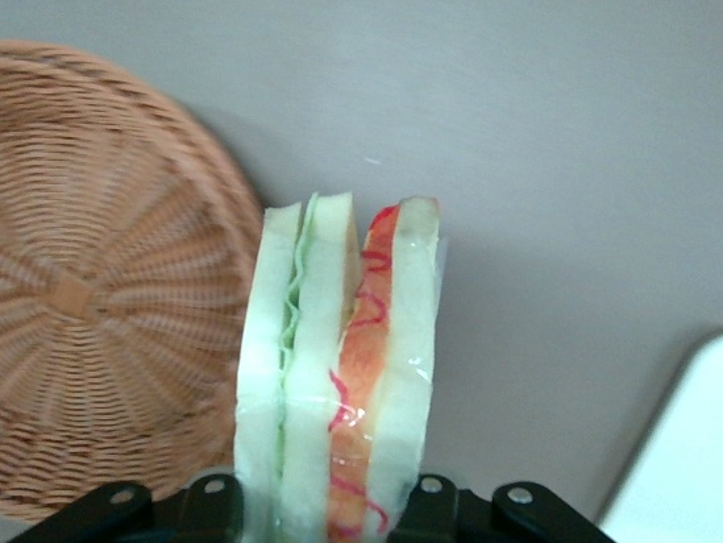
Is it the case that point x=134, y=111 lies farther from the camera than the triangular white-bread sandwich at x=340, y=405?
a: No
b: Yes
b
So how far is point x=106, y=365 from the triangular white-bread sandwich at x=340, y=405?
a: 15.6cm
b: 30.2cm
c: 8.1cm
b
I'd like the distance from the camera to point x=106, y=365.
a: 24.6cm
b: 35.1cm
b
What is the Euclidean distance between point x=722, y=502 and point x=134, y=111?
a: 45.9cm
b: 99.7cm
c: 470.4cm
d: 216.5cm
a
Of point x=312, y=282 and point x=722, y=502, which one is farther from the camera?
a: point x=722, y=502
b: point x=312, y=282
a
